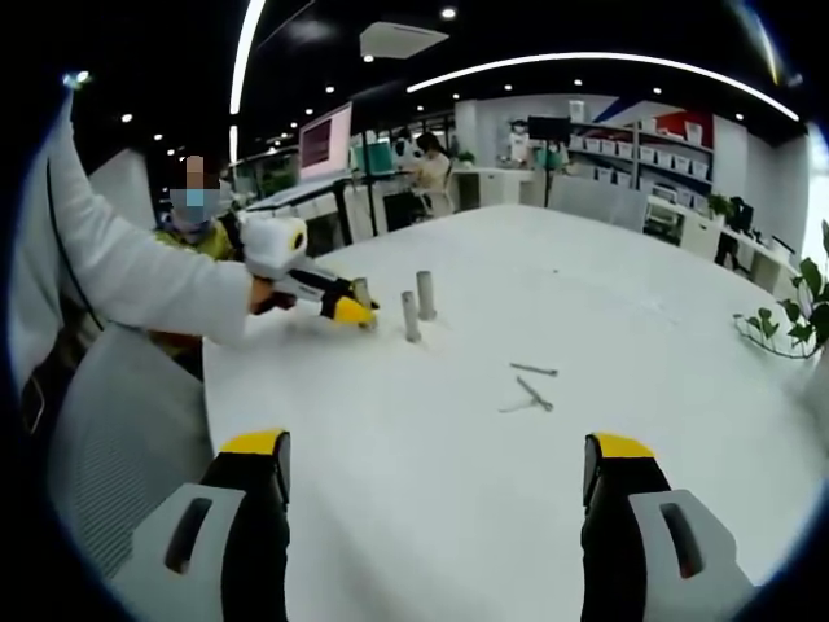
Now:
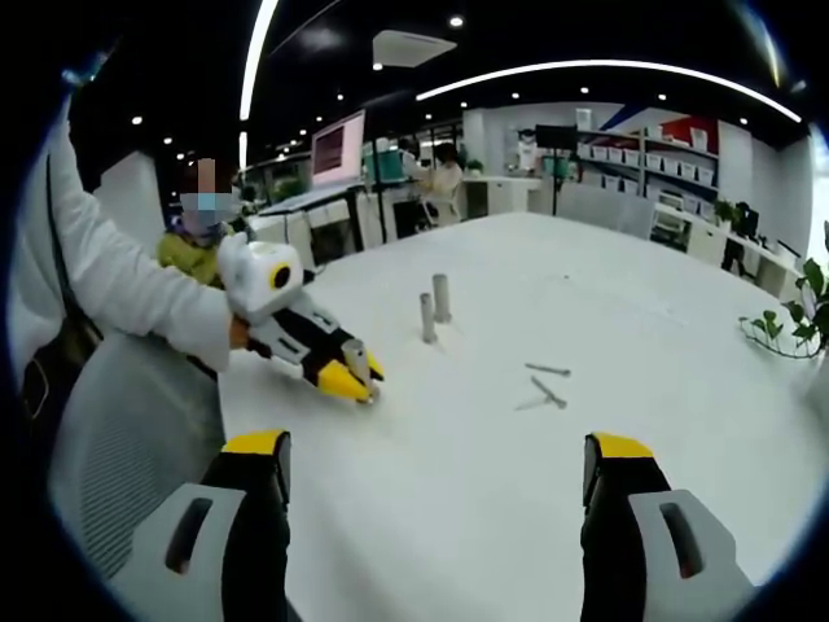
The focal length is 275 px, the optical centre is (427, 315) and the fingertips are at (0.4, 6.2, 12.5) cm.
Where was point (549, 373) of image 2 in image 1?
[536, 373]
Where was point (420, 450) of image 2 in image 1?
[406, 451]
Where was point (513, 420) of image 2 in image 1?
[499, 422]
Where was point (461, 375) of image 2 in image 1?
[446, 374]
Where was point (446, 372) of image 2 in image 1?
[431, 371]
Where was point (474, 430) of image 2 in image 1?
[458, 433]
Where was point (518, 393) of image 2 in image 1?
[504, 394]
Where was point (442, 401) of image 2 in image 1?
[427, 401]
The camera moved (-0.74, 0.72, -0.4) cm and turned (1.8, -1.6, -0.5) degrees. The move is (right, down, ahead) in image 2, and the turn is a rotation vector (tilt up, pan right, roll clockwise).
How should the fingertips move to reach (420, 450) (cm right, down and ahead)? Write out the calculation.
Same point in image 1: (406, 451)
Lens distortion: too large to triangulate
Estimated depth ≈ 20.9 cm
Right of the camera ≈ -0.6 cm
Down from the camera ≈ 11.2 cm
Offset = (right, down, depth) - fingertips = (-0.6, 11.2, 20.9) - (0.4, 6.2, 12.5) = (-1.0, 5.0, 8.4) cm
Between the fingers? no
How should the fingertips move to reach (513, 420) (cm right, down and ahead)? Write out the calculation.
Same point in image 1: (499, 422)
Lens distortion: too large to triangulate
Estimated depth ≈ 22.6 cm
Right of the camera ≈ 7.8 cm
Down from the camera ≈ 9.4 cm
Offset = (right, down, depth) - fingertips = (7.8, 9.4, 22.6) - (0.4, 6.2, 12.5) = (7.4, 3.2, 10.1) cm
Between the fingers? no
